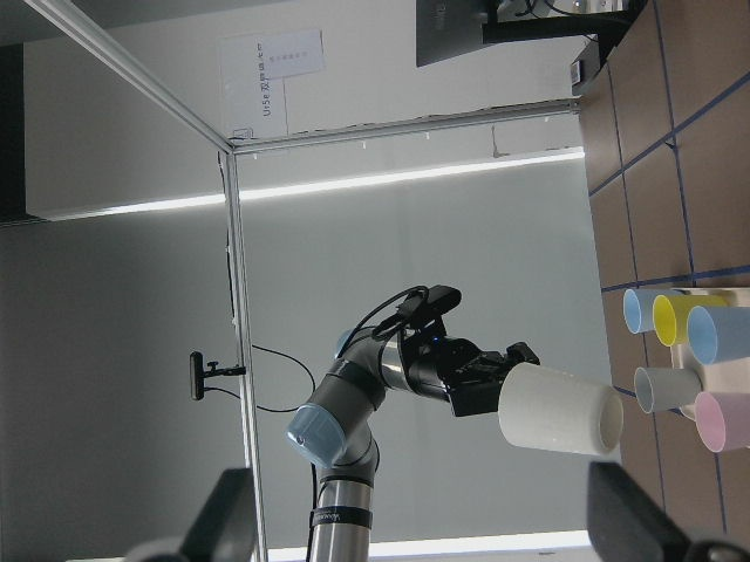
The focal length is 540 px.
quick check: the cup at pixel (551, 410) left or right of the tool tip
Right.
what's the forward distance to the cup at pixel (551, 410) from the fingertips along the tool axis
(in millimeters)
326 mm.
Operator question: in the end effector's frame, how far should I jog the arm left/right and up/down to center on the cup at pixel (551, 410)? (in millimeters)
Right 145 mm, down 90 mm.
